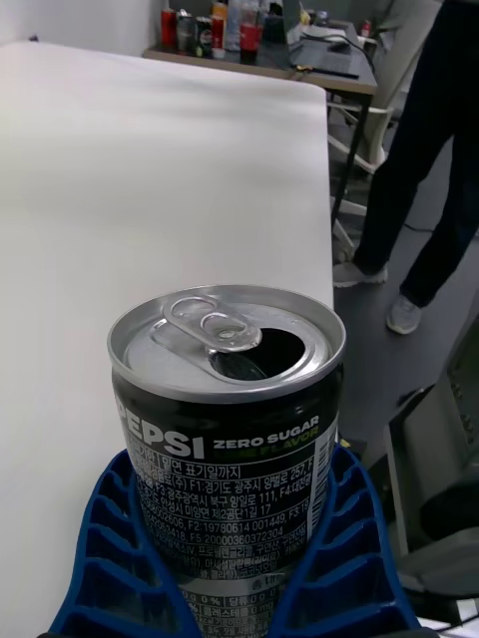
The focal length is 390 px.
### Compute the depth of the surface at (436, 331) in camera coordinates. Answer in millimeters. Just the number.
1490

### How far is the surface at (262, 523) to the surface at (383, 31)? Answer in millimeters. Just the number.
2660

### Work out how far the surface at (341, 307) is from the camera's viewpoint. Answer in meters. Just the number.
1.578

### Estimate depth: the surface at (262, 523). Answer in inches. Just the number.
3.4

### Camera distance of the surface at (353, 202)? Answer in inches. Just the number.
75.5

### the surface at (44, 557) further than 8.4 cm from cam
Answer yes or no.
yes

